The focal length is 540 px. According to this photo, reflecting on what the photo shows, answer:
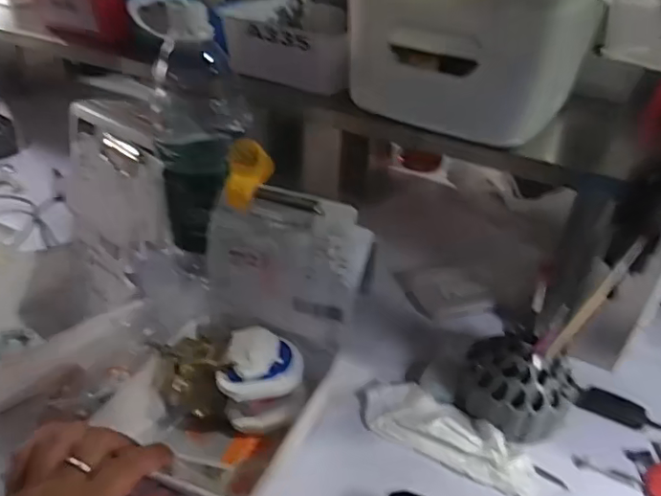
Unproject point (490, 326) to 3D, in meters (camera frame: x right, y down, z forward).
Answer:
(0.190, 0.094, 0.635)

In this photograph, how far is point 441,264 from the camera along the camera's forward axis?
709 millimetres

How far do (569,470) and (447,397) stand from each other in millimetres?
122

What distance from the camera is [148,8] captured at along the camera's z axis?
49.3 cm

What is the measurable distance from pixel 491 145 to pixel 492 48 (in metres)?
0.098

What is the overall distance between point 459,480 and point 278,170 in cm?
39.6

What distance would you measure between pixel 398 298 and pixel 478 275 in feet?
0.359

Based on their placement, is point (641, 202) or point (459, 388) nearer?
point (641, 202)

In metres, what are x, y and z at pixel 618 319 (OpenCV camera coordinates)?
(0.302, 0.075, 0.558)

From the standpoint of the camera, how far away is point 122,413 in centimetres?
46.4

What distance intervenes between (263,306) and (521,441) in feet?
0.872

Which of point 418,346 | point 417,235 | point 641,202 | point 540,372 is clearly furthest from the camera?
point 417,235

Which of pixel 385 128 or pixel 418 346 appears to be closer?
pixel 385 128

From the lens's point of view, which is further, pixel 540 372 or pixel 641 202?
pixel 540 372

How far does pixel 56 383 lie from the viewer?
0.509 metres

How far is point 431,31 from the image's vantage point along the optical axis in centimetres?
43.4

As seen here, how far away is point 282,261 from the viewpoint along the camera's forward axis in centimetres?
48.1

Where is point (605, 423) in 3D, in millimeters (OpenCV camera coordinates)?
(266, 169, 513)

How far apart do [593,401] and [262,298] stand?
0.341 m

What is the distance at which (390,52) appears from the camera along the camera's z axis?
0.476m

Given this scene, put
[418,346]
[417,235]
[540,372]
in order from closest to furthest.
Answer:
[540,372]
[418,346]
[417,235]

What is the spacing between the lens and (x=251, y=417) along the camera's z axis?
1.569ft

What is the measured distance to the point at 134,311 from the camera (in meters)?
0.541
